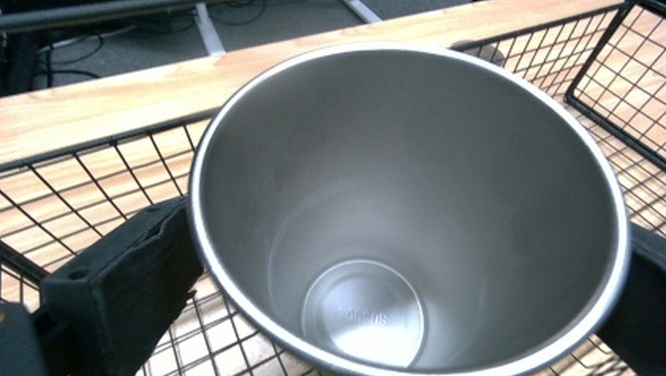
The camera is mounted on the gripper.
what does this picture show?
A wrist camera view looking down into an empty metal cup held between black gripper fingers, over a black wire basket on a wooden surface.
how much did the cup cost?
Can't tell from the photo.
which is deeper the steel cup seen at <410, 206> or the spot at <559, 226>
steel cup seen at <410, 206>
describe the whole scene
An empty silver metal cup fills most of the view, with dark gripper fingers on either side of it. Below and around it is a black wire mesh basket on a light wood-grain surface. Some cables and a dark floor area show at the top left.
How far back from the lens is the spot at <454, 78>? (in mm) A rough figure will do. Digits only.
96
